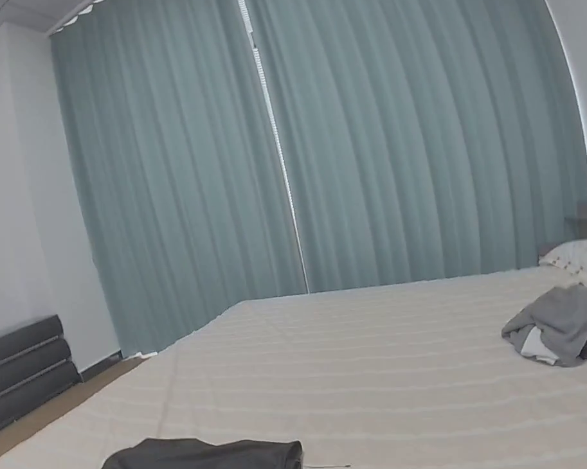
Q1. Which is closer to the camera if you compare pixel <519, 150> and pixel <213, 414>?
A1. Pixel <213, 414>.

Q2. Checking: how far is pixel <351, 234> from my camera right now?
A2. Around 6.2 ft.

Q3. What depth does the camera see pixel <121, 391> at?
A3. Around 2.5 ft.

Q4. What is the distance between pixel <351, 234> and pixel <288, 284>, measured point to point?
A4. Around 1.6 ft.

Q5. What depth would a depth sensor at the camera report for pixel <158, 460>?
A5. Around 1.4 ft.

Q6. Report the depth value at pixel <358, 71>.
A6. Around 5.9 ft.

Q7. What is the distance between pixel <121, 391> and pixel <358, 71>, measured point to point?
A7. Around 6.1 ft.

